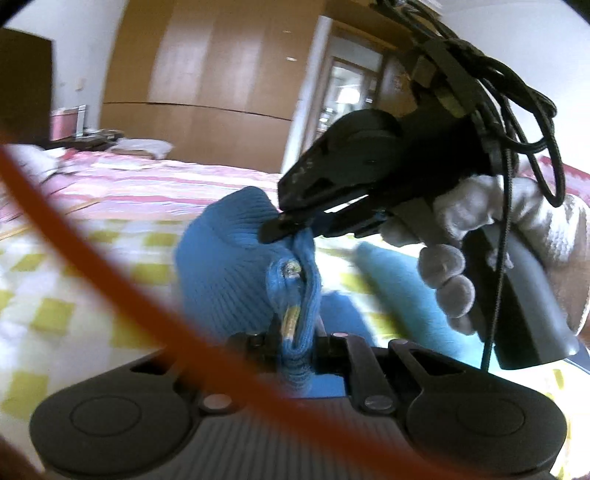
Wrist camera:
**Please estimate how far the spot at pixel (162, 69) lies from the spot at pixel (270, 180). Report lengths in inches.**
It's about 62.0 in.

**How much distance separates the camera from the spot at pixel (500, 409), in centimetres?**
Depth: 4.6 cm.

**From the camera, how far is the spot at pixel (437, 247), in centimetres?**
11.6 cm.

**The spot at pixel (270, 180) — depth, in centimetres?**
It's roughly 108.3 cm from the lens.

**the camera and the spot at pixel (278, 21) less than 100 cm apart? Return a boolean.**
False

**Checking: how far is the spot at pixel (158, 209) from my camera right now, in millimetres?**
That's 582 mm.

